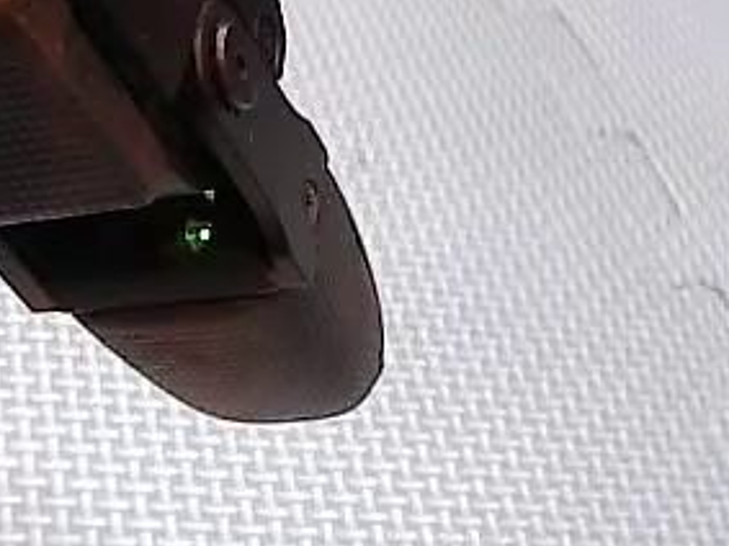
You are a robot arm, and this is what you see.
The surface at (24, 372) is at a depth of 270 millimetres.
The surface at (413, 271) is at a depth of 321 millimetres.
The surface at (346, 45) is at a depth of 390 millimetres.
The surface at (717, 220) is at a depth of 369 millimetres.
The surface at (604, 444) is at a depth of 294 millimetres.
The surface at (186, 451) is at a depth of 264 millimetres.
